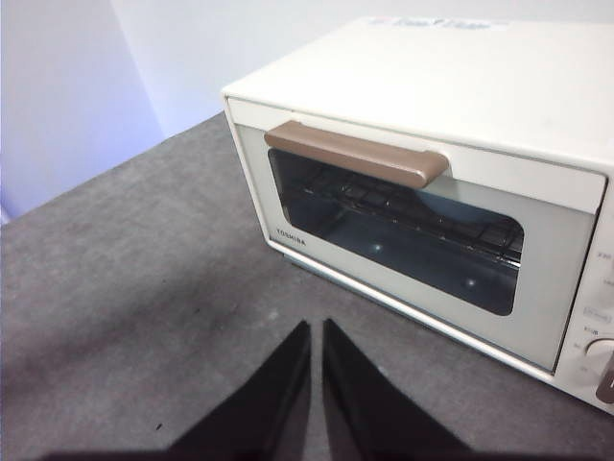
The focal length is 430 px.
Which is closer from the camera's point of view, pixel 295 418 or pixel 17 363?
pixel 295 418

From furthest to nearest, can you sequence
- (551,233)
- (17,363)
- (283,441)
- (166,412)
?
(17,363) → (166,412) → (551,233) → (283,441)

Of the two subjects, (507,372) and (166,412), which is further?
(166,412)

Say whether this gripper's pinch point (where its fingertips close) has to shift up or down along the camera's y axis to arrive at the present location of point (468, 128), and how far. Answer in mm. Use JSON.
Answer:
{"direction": "up", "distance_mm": 86}

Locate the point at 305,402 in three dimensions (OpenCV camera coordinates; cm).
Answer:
(-0.2, 4.2, 10.5)

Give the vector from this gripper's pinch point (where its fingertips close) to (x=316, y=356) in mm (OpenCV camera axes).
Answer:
(0, 84, 261)

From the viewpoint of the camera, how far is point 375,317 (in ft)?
1.34

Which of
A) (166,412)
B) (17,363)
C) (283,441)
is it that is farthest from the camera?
(17,363)

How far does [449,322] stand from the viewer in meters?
0.35

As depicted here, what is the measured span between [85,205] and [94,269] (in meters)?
0.18

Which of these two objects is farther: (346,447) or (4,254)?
(4,254)

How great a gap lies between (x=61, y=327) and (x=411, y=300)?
14.63 inches

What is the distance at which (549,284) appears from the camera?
10.19 inches

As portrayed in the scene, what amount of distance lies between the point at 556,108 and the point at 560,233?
7.2 cm

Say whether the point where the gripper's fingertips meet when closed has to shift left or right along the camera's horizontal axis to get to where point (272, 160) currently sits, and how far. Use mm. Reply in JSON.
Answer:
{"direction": "left", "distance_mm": 38}

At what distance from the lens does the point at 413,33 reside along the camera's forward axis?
1.347ft

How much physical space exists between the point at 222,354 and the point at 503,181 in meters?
0.29

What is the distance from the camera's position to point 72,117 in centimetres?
96.7

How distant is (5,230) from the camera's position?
25.69 inches

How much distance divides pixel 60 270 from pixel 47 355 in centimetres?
14.4

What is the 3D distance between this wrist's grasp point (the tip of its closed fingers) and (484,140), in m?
0.16

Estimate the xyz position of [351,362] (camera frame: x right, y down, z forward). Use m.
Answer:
(0.008, 0.029, 0.094)

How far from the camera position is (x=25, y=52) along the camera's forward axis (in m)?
0.89

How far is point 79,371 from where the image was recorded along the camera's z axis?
0.42m

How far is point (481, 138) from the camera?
0.771ft

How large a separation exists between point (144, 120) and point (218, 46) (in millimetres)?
306

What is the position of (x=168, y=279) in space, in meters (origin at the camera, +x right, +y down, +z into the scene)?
(-0.169, 0.059, 0.502)
